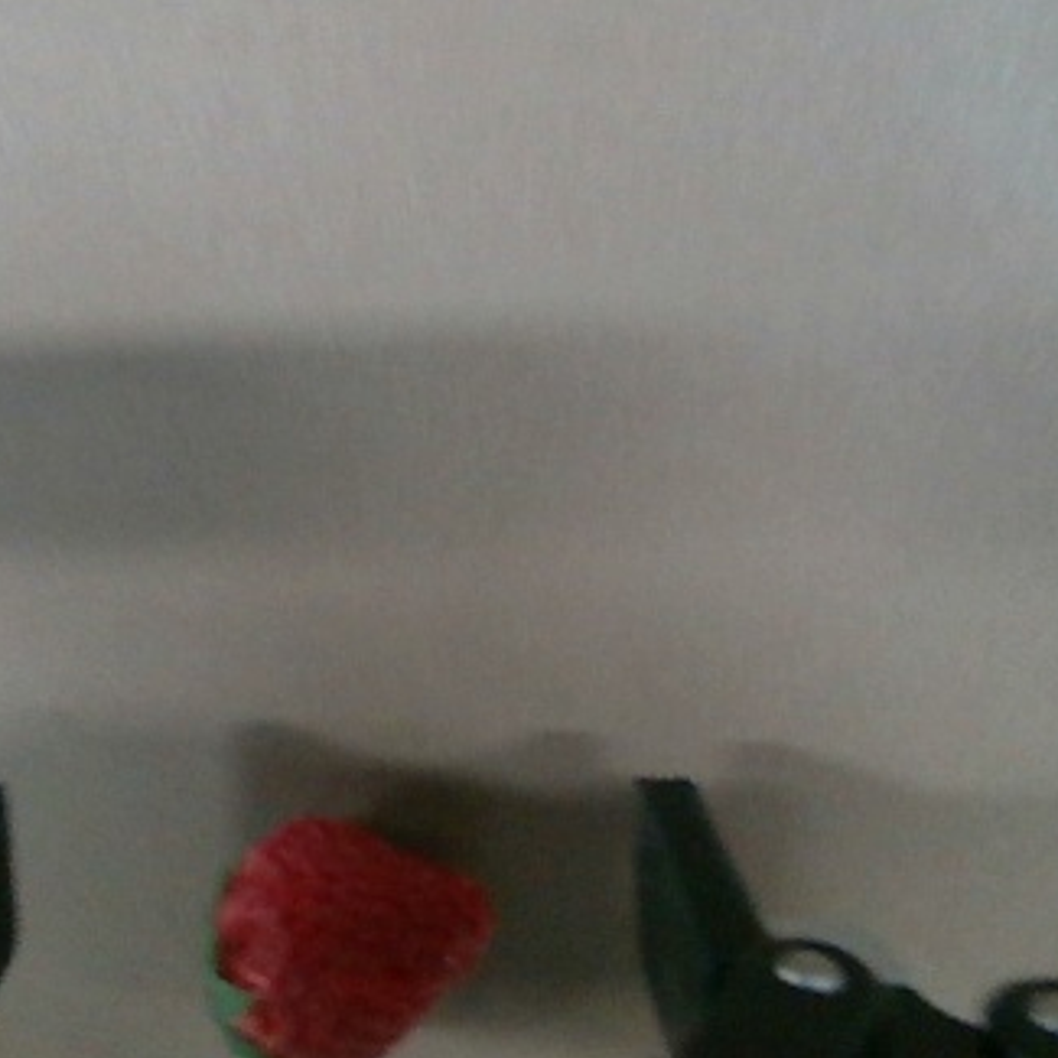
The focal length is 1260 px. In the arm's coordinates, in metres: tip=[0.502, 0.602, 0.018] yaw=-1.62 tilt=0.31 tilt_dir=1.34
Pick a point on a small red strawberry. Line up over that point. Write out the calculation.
Small red strawberry: at (349, 932)
Where the gripper would land: (322, 818)
Offset right in the image ≈ 0.007 m
Offset up in the image ≈ -0.011 m
Image right, in the arm's axes = (cos(yaw), sin(yaw)) = (cos(-1.62), sin(-1.62)) = (-0.049, -0.999)
Image up, in the arm's axes = (-sin(yaw), cos(yaw)) = (0.999, -0.049)
Move = offset right × image right + offset up × image up = 0.007 × (-0.049, -0.999) + (-0.011) × (0.999, -0.049) = (-0.011, -0.006) m
Goal = tip + move = (0.502, 0.602) + (-0.011, -0.006) = (0.491, 0.596) m
Length of the move = √((-0.011)² + (-0.006)²) = 0.013 m
Lined up before the move (within 0.02 m)? 0.013 < 0.02, so yes
